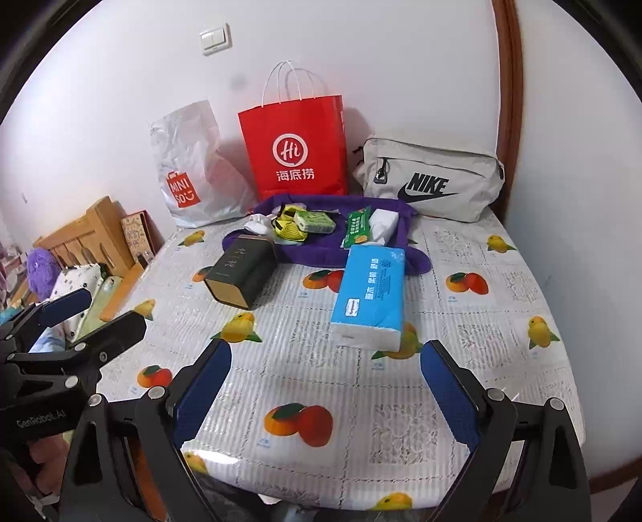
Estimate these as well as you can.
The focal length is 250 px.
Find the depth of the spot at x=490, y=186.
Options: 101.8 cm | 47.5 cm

47.5 cm

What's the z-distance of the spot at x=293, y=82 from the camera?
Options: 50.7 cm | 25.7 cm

50.7 cm

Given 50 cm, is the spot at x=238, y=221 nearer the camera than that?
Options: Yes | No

No

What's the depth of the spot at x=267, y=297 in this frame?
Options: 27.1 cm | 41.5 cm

41.5 cm

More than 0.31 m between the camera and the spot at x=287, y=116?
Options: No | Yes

Yes

